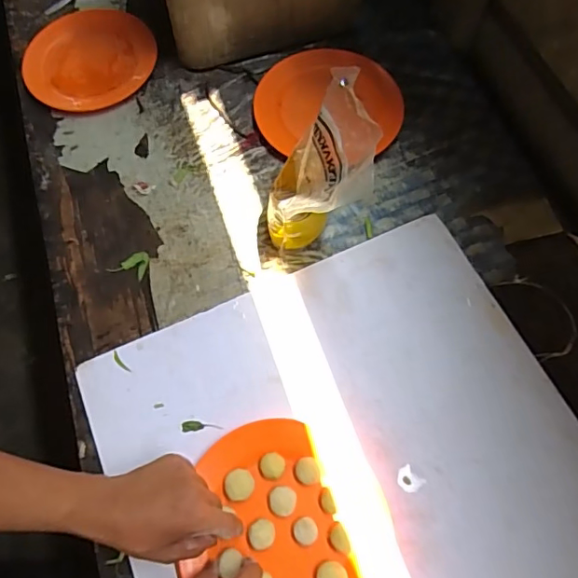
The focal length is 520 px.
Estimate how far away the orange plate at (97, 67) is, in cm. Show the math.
Opposite edges: (21, 62), (156, 62)
Physical size ≈ 22.6 cm
Size in pixels = 156 − 21 = 135 px
Depth = focal length × physical size / size in pixels = 520 × 22.6 / 135 = 87.1 cm
